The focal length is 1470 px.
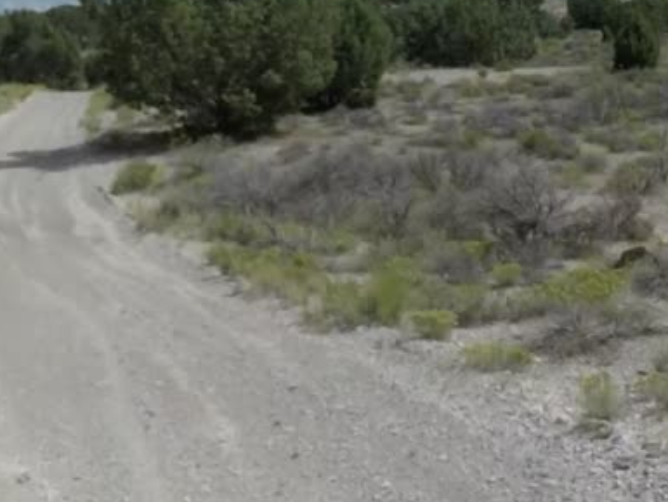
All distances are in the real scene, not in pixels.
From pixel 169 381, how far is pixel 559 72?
4132 centimetres

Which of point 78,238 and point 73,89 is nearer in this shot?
point 78,238

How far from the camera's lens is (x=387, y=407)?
1177 centimetres

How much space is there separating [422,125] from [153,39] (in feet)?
24.4

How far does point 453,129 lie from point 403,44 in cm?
2705

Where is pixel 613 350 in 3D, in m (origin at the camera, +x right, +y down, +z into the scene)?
(2.36, 0.85, 13.19)

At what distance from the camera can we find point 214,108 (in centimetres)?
3897

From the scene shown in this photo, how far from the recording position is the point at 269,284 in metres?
17.3

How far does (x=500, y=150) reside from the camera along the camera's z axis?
2944 cm

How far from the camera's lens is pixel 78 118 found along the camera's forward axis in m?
48.4

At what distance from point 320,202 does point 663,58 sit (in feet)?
100

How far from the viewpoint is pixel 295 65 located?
3862cm

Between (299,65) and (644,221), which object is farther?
(299,65)

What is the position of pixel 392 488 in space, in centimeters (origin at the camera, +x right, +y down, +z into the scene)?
(36, 153, 964)

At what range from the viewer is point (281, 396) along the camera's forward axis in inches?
483

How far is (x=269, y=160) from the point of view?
31364 millimetres

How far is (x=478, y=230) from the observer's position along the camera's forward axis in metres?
20.8

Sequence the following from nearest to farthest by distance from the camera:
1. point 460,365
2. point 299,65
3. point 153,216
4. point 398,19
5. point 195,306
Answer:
point 460,365, point 195,306, point 153,216, point 299,65, point 398,19

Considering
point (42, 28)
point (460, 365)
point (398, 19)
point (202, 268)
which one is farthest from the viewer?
point (42, 28)

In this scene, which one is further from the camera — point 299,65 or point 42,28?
point 42,28

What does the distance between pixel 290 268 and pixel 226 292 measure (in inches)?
40.7

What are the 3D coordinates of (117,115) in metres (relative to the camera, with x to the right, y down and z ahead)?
(-7.21, -4.52, 48.62)

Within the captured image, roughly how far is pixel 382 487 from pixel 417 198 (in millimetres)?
13704
